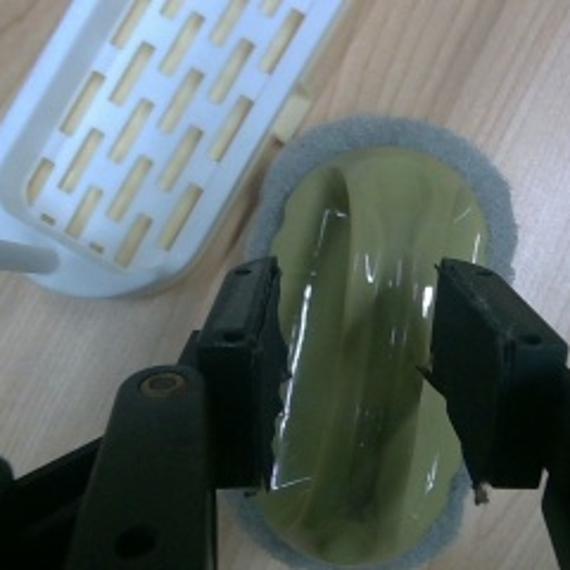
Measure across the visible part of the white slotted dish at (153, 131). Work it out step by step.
Physical span ≈ 6.6 cm
Opposite edges: (41, 56), (243, 172)
Span in the image = √((243 - 41)² + (172 - 56)²) = 233 px
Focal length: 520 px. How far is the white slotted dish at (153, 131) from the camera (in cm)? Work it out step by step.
Distance from the camera = focal length · physical span / span in the image = 520 · 6.6 / 233 = 14.7 cm
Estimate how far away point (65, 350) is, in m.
0.174
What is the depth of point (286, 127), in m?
0.169
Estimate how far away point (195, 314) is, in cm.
17.4
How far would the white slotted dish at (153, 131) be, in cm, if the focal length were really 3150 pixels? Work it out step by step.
Distance from the camera = focal length · physical span / span in the image = 3150 · 6.6 / 233 = 89.2 cm
